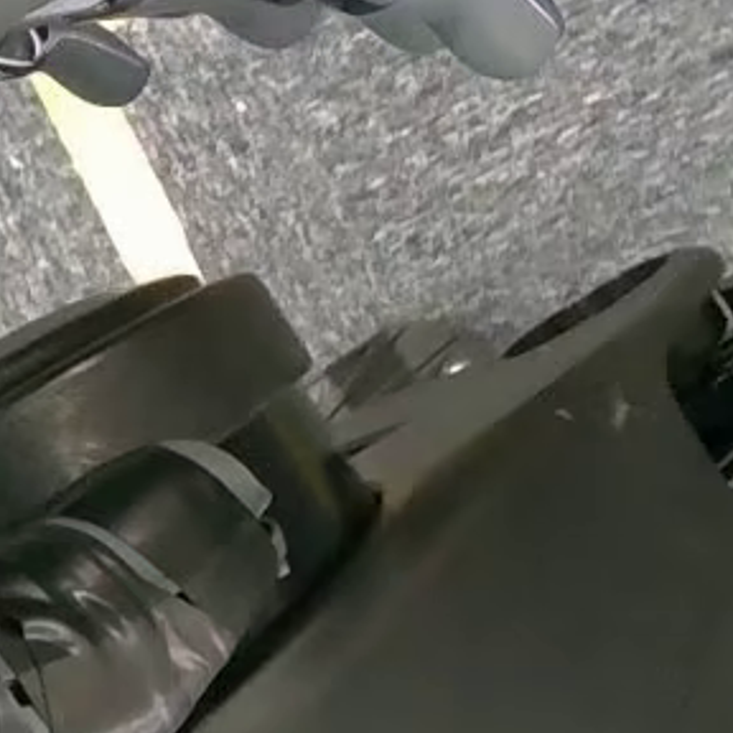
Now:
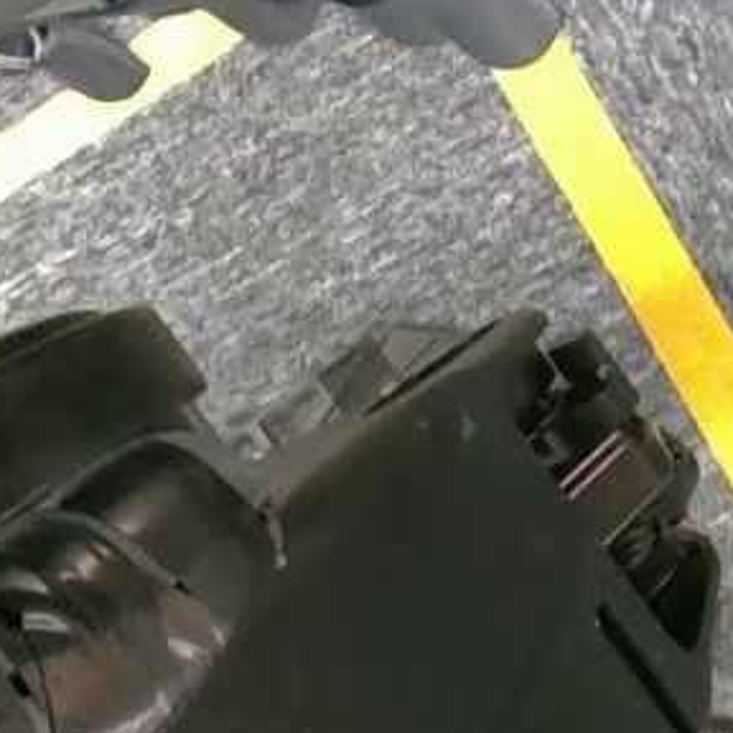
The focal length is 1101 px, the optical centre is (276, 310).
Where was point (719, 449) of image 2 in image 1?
hidden
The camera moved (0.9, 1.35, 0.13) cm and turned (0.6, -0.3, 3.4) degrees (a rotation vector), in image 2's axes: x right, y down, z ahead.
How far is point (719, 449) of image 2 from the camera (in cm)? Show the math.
Match in image 1: hidden, so can't triangulate
Depth by eye ≈ 44.2 cm
